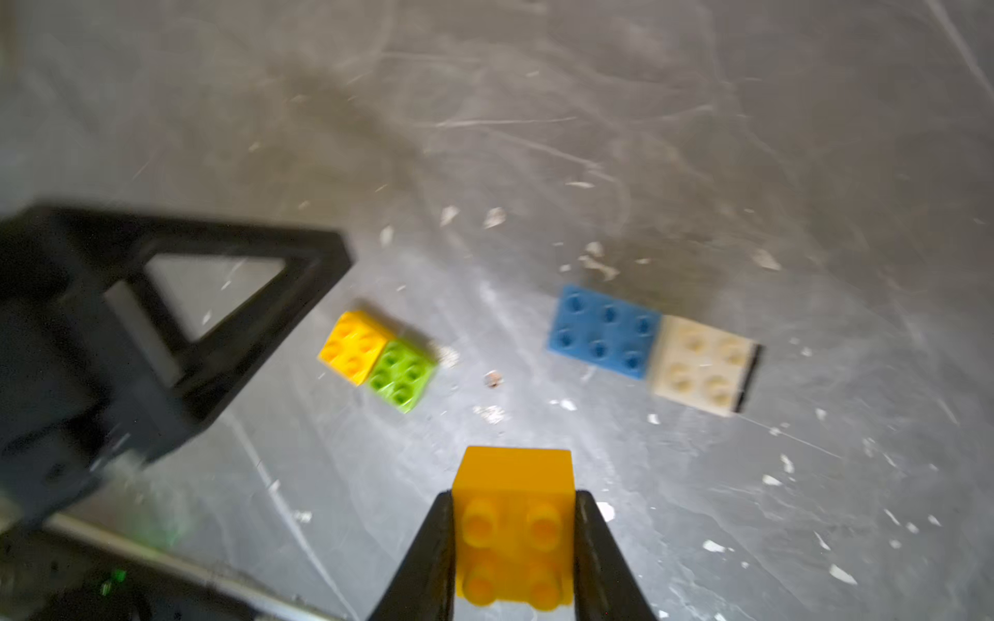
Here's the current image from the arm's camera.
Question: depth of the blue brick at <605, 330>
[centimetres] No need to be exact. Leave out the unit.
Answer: 17

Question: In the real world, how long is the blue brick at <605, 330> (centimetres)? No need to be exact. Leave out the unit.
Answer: 5

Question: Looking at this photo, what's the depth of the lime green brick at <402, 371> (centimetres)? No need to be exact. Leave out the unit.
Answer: 22

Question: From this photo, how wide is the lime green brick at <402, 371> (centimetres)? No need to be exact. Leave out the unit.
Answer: 3

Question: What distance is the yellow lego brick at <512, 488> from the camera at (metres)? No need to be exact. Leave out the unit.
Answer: 0.08

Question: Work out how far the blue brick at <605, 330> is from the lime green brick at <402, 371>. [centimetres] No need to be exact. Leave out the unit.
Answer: 13

